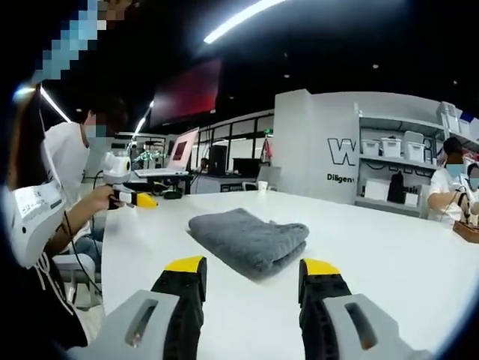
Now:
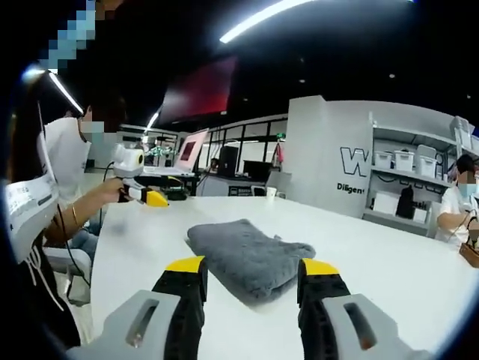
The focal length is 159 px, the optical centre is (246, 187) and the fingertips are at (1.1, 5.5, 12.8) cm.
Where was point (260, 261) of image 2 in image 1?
[260, 240]
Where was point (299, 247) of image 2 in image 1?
[293, 226]
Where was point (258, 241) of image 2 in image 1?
[255, 225]
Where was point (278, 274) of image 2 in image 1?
[277, 248]
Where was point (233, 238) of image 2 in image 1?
[232, 224]
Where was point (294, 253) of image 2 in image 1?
[290, 232]
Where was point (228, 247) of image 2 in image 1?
[228, 233]
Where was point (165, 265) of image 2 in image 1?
[164, 264]
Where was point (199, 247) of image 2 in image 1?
[201, 234]
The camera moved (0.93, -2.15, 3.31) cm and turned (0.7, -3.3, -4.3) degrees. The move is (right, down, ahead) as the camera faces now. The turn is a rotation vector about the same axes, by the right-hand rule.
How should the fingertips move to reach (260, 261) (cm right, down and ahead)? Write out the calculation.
Match in image 1: (260, 240)
Lens distortion: too large to triangulate
Estimated depth: about 25.9 cm
Right of the camera: about 2.5 cm
Down from the camera: about 13.1 cm
From the fingertips = (right, down, depth) - fingertips = (2.5, 13.1, 25.9) - (1.1, 5.5, 12.8) = (1.4, 7.6, 13.1) cm
Between the fingers? no
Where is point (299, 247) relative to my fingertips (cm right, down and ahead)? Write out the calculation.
Match in image 1: (293, 226)
Lens distortion: too large to triangulate
Estimated depth: about 29.8 cm
Right of the camera: about 10.8 cm
Down from the camera: about 12.3 cm
From the fingertips = (right, down, depth) - fingertips = (10.8, 12.3, 29.8) - (1.1, 5.5, 12.8) = (9.7, 6.8, 17.0) cm
Between the fingers? no
